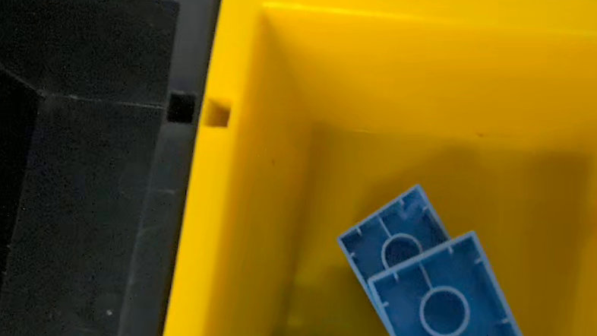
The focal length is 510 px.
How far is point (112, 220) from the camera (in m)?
0.206
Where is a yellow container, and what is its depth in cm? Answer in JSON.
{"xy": [552, 129], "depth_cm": 16.3}
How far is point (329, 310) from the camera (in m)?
0.187
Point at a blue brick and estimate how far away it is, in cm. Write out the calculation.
Position in the image: (400, 230)
Endpoints: (348, 259), (434, 211)
Size in pixels = sqrt((434 - 348)^2 + (259 - 211)^2) = 98 px
Actual size ≈ 3.1 cm
Depth = focal length * actual size / size in pixels = 510 * 3.1 / 98 = 16.1 cm
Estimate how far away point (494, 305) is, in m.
0.138
